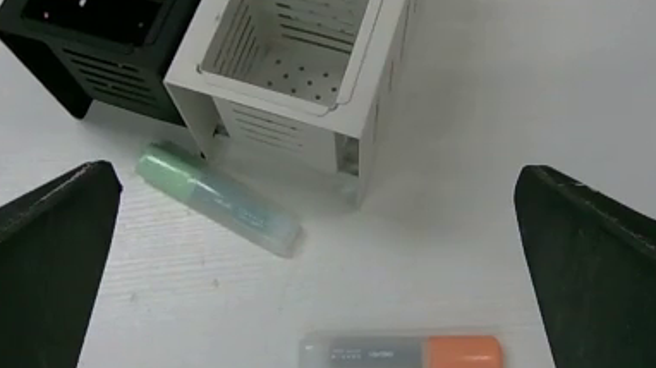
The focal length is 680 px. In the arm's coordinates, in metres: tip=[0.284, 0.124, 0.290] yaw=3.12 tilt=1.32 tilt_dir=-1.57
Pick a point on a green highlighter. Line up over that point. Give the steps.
Green highlighter: at (212, 195)
Where the gripper would land: (347, 332)
Offset right in the picture ≈ -0.087 m
Offset up in the picture ≈ 0.084 m
Picture right, in the arm's axes = (cos(yaw), sin(yaw)) = (cos(3.12), sin(3.12)) = (-1.000, 0.022)
Picture up, in the arm's axes = (-sin(yaw), cos(yaw)) = (-0.022, -1.000)
Move = offset right * picture right + offset up * picture up = -0.087 * (-1.000, 0.022) + 0.084 * (-0.022, -1.000) = (0.085, -0.086) m
New position = tip + move = (0.284, 0.124) + (0.085, -0.086) = (0.369, 0.038) m
Distance to move = sqrt(0.085^2 + (-0.086)^2) = 0.121 m
Lined up before the move (within 0.02 m)? 0.121 >= 0.02, so no
